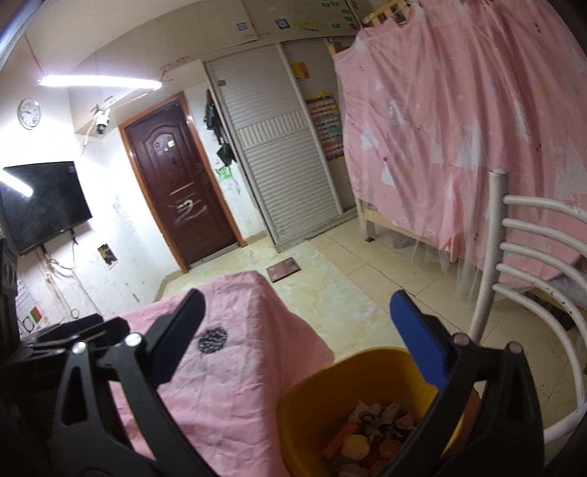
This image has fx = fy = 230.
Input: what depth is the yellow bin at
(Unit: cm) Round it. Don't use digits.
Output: Twenty-eight centimetres
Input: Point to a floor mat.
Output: x=284, y=273
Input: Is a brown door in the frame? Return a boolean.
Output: True
